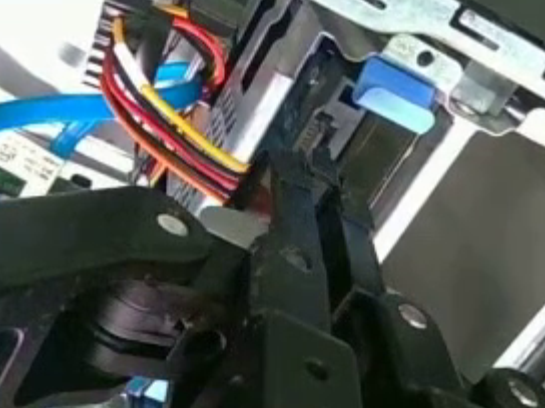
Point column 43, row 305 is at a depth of 91 millimetres.
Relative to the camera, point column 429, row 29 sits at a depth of 148 millimetres.
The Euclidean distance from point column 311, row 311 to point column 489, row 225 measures 155 millimetres.
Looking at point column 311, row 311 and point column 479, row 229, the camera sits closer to point column 311, row 311.
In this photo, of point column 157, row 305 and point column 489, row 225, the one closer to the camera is point column 157, row 305.
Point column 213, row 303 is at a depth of 112 millimetres.
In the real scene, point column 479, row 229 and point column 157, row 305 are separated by 167 millimetres, point to point.
